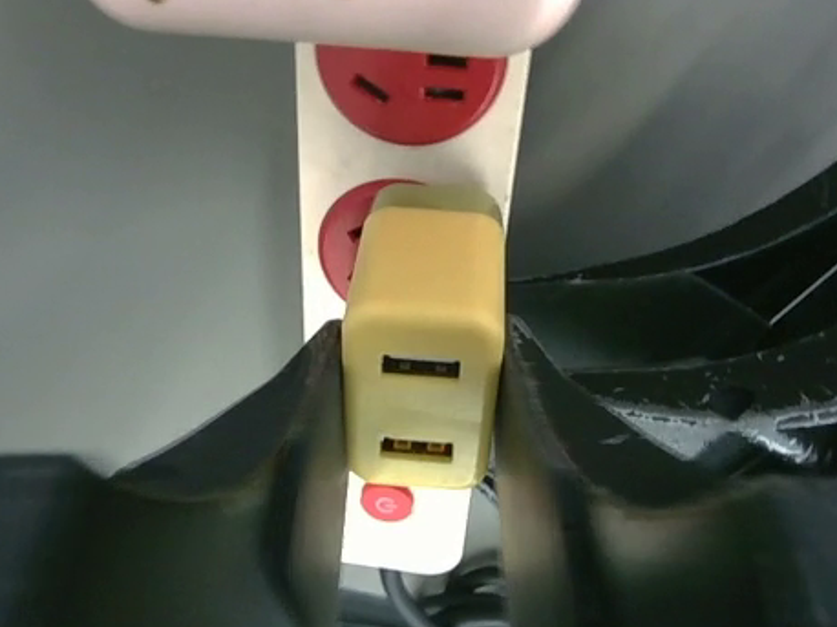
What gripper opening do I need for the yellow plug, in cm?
2.7 cm.

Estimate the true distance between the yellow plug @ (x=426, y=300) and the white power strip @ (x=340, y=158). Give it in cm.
4.3 cm.

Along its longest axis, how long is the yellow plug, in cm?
5.8 cm.

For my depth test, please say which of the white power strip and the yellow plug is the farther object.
The white power strip.

